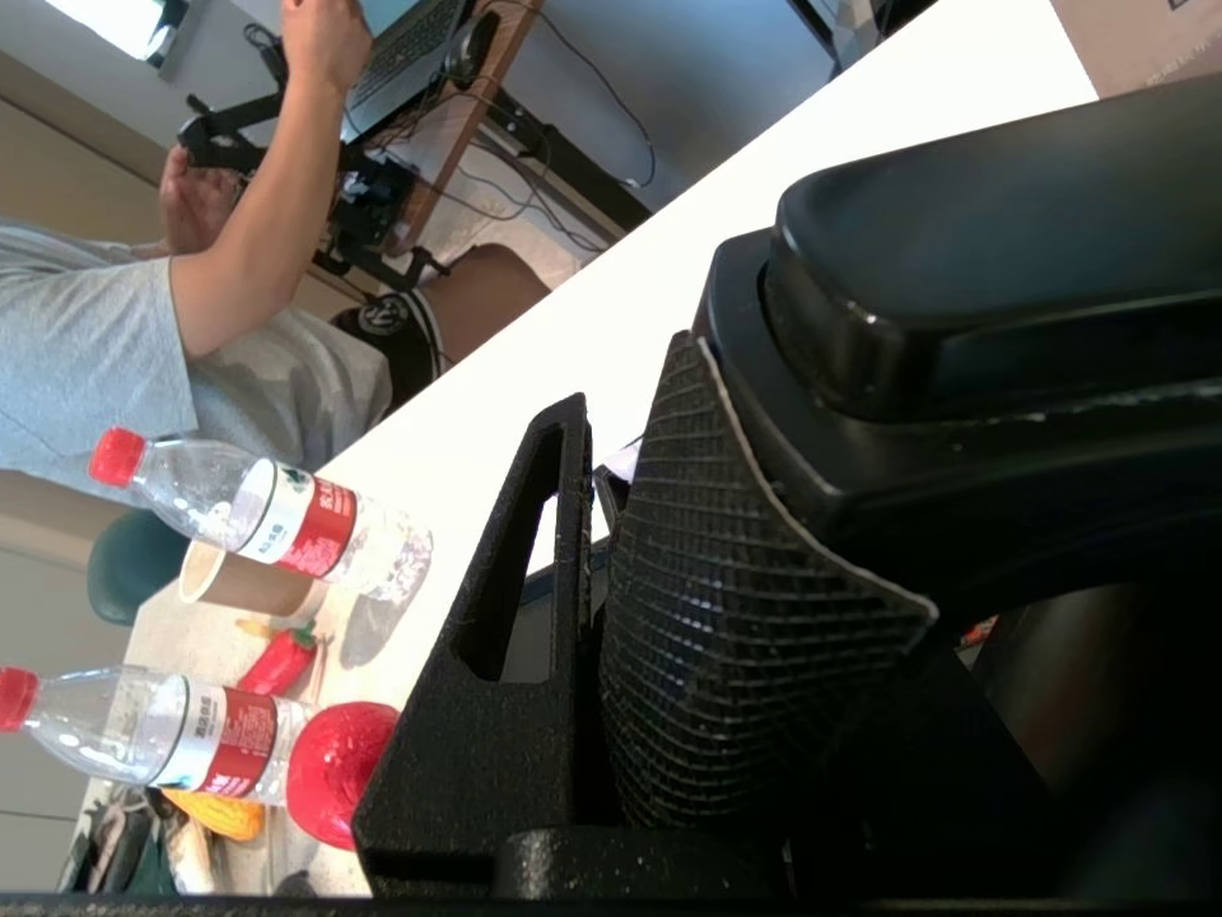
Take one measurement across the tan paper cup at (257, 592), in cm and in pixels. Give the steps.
Actual span ≈ 9.8 cm
Opposite edges: (180, 568), (302, 606)
Span in the image = √((302 - 180)² + (606 - 568)²) = 128 px
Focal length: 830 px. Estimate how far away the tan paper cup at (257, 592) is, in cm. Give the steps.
Depth = focal length · actual span / span in the image = 830 · 9.8 / 128 = 63.5 cm
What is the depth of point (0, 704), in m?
0.430
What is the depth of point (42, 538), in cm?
188.4
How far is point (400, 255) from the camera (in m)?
1.119
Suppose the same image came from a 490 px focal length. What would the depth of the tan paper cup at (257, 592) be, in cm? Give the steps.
Depth = focal length · actual span / span in the image = 490 · 9.8 / 128 = 37.5 cm
